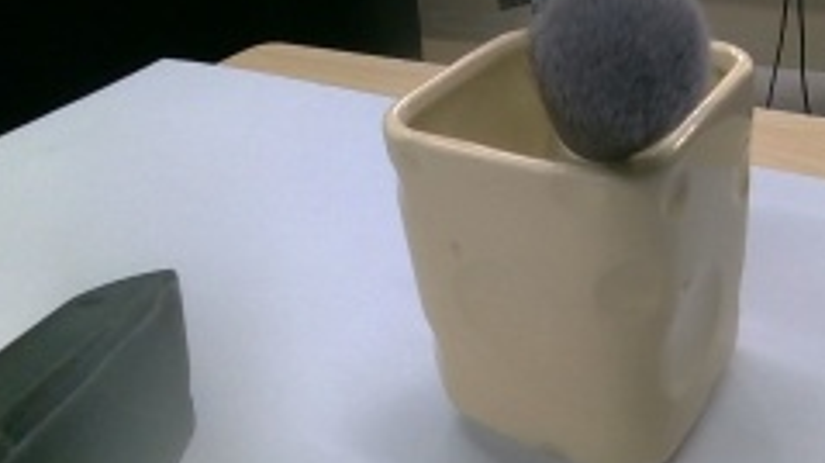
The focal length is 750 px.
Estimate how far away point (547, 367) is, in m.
0.201
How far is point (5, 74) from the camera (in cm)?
87.4
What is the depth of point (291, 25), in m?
1.197
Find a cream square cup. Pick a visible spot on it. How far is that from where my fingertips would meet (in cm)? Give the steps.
Where the fingertips would meet: pixel (534, 291), depth: about 11.2 cm
Cream square cup: pixel (574, 253), depth: about 17.3 cm
Ahead = object depth - fingertip depth = 17.3 - 11.2 = 6.1 cm
Right of the fingertips: about 1.4 cm
Down from the fingertips: about -0.5 cm
Straight-line distance = sqrt(ahead^2 + right^2 + down^2) = sqrt(6.1^2 + 1.4^2 + (-0.5)^2) = 6.3 cm
